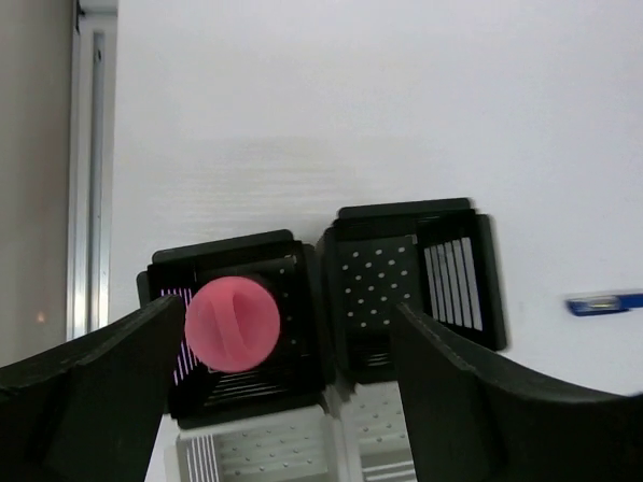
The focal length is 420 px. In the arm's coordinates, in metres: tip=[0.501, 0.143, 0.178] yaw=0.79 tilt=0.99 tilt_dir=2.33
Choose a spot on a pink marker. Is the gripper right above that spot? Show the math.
Pink marker: at (232, 323)
Going straight down, the gripper lands at: (284, 309)
Gap right in the picture ≈ -0.022 m
Gap up in the picture ≈ -0.006 m
Picture right, in the arm's axes = (cos(yaw), sin(yaw)) = (cos(0.79), sin(0.79)) = (0.704, 0.710)
Picture up, in the arm's axes = (-sin(yaw), cos(yaw)) = (-0.710, 0.704)
Move = gap right · picture right + gap up · picture up = -0.022 · (0.704, 0.710) + (-0.006) · (-0.710, 0.704) = (-0.011, -0.020) m
Goal = tip + move = (0.501, 0.143) + (-0.011, -0.020) = (0.490, 0.123) m
Length of the move = √((-0.011)² + (-0.020)²) = 0.023 m
Lined up (within 0.02 m)? 0.023 ≥ 0.02, so no
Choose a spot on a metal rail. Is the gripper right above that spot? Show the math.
Metal rail: at (84, 161)
Going straight down, the gripper lands at: (284, 309)
Gap right in the picture ≈ -0.158 m
Gap up in the picture ≈ 0.114 m
Picture right, in the arm's axes = (cos(yaw), sin(yaw)) = (cos(0.79), sin(0.79)) = (0.704, 0.710)
Picture up, in the arm's axes = (-sin(yaw), cos(yaw)) = (-0.710, 0.704)
Move = gap right · picture right + gap up · picture up = -0.158 · (0.704, 0.710) + 0.114 · (-0.710, 0.704) = (-0.192, -0.032) m
Goal = tip + move = (0.501, 0.143) + (-0.192, -0.032) = (0.309, 0.111) m
Length of the move = √((-0.192)² + (-0.032)²) = 0.195 m
Lined up (within 0.02 m)? 0.195 ≥ 0.02, so no
